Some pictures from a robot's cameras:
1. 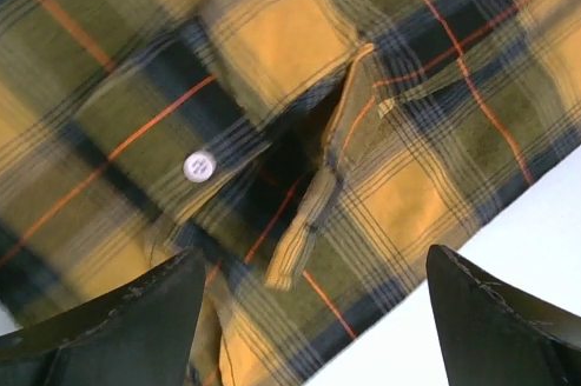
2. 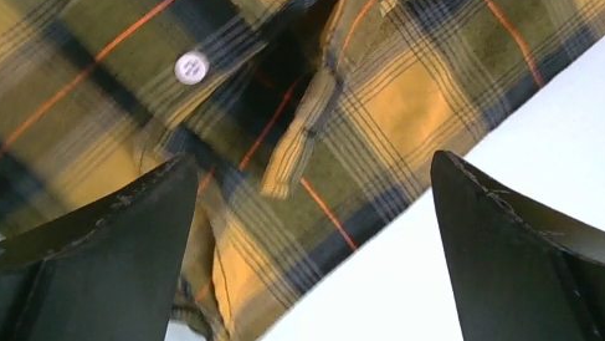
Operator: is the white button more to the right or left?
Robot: Left
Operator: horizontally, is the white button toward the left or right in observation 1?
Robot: Left
